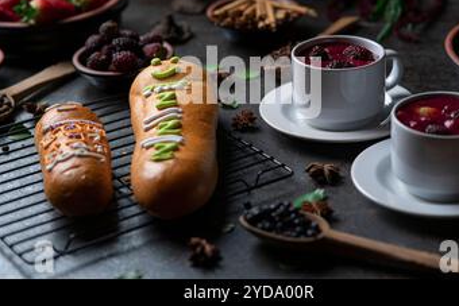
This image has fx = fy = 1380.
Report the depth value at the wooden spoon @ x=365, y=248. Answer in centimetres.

Around 107.2 cm

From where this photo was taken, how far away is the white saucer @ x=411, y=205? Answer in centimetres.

Around 111.9 cm

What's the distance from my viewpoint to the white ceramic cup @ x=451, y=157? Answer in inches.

Around 43.3 in

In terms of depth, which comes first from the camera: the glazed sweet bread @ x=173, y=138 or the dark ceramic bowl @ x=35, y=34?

The glazed sweet bread

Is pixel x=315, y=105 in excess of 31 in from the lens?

Yes

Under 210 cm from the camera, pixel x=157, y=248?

Yes

